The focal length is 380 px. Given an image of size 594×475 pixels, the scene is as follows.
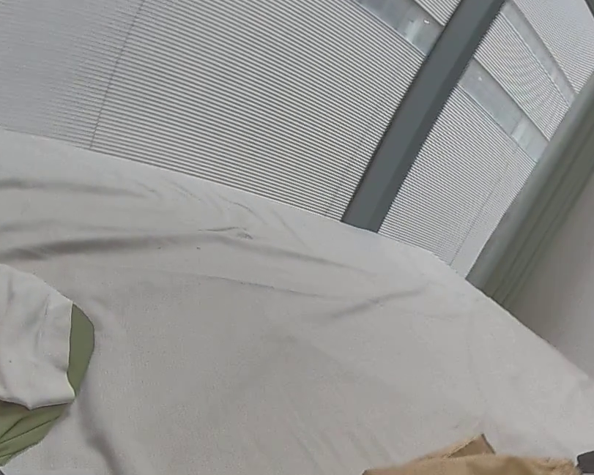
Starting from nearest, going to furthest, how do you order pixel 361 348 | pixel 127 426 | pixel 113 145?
pixel 127 426, pixel 361 348, pixel 113 145

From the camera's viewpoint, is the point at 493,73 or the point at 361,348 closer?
the point at 361,348

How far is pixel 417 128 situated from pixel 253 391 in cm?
128.2

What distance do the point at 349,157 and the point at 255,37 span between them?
1.797ft

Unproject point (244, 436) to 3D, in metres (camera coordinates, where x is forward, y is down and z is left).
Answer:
(0.288, 0.158, 0.050)

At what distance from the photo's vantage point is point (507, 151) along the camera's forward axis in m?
1.655

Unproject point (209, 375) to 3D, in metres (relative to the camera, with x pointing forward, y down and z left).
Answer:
(0.347, 0.123, 0.086)

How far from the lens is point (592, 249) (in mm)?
1627

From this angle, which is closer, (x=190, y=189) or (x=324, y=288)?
(x=324, y=288)

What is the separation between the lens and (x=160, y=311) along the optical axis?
41.8 centimetres

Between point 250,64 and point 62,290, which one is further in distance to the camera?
point 250,64

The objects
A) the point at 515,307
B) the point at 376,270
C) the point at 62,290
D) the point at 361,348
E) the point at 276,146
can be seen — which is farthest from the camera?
the point at 515,307

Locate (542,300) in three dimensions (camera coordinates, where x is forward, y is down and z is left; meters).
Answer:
(1.771, 0.284, -1.321)

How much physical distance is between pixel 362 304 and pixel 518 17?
59.87 inches

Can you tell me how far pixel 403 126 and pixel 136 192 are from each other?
102.6cm

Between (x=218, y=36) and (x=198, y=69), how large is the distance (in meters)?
0.109

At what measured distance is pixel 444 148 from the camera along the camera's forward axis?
5.014 ft

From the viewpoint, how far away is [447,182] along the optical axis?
1.610 meters

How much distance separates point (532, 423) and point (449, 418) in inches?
7.34

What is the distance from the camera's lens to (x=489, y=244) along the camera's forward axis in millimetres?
1749

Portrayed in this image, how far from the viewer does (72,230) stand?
1.678 ft

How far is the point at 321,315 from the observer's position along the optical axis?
553 millimetres

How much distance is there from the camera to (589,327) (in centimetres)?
153.1
